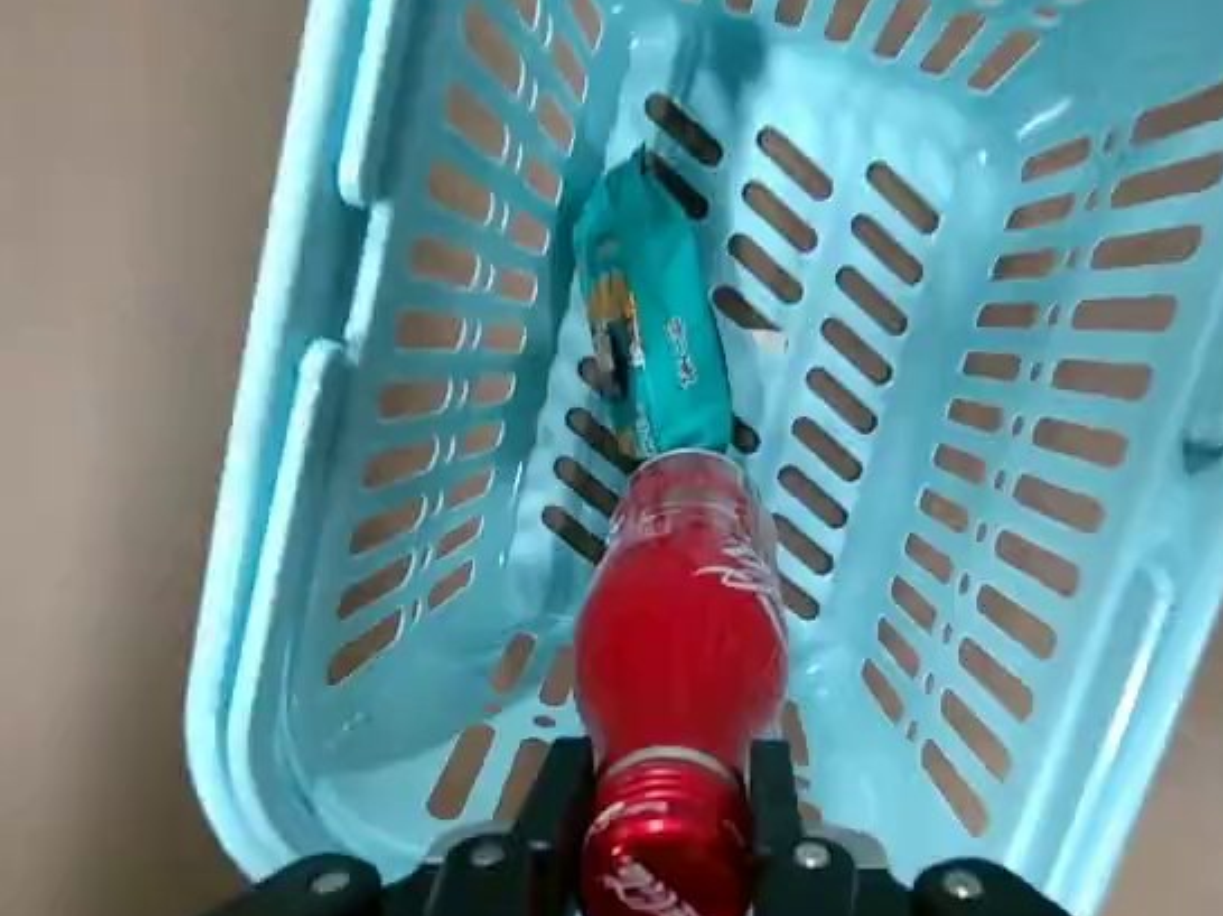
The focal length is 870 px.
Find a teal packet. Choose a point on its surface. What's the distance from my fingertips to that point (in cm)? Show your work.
Where the fingertips would meet: at (674, 791), depth ≈ 15.6 cm
Teal packet: at (635, 240), depth ≈ 32.4 cm
Forward = object depth − fingertip depth = 32.4 − 15.6 = 16.8 cm
Right of the fingertips ≈ -2.4 cm
Down from the fingertips ≈ -15.1 cm
Straight-line distance = √(forward² + right² + down²) = √(16.8² + (-2.4)² + (-15.1)²) = 22.7 cm
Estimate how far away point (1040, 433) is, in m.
0.280
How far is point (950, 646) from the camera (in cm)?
30.3
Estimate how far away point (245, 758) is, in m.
0.203
